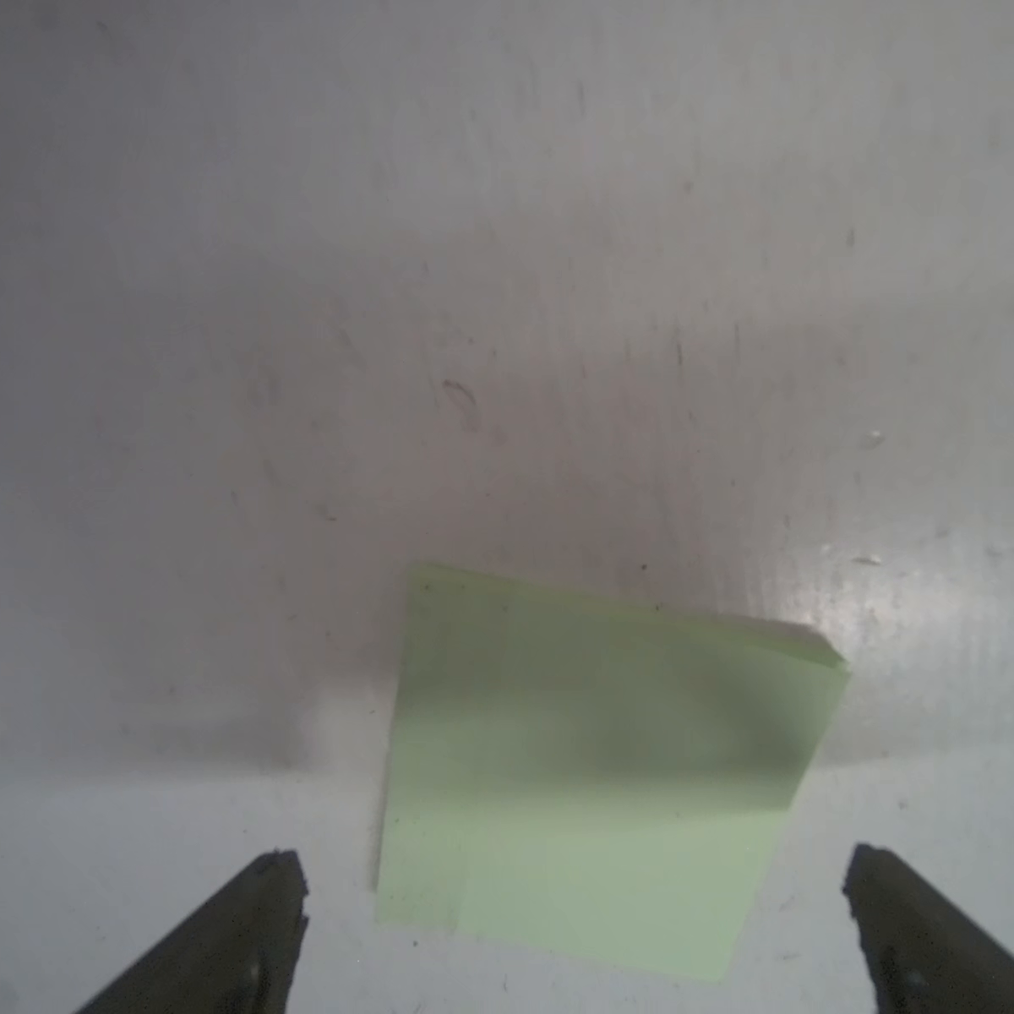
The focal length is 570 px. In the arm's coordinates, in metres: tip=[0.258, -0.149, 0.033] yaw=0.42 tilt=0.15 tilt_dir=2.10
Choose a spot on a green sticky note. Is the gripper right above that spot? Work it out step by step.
Green sticky note: pixel (605, 744)
Where the gripper would land: (540, 766)
Gap right in the picture ≈ 0.013 m
Gap up in the picture ≈ 0.005 m
Picture right, in the arm's axes = (cos(yaw), sin(yaw)) = (cos(0.42), sin(0.42)) = (0.913, 0.408)
Picture up, in the arm's axes = (-sin(yaw), cos(yaw)) = (-0.408, 0.913)
Move = gap right × picture right + gap up × picture up = 0.013 × (0.913, 0.408) + 0.005 × (-0.408, 0.913) = (0.010, 0.010) m
Goal = tip + move = (0.258, -0.149) + (0.010, 0.010) = (0.268, -0.139) m
Length of the move = √(0.010² + 0.010²) = 0.014 m
Lined up (within 0.02 m)? 0.014 < 0.02, so yes
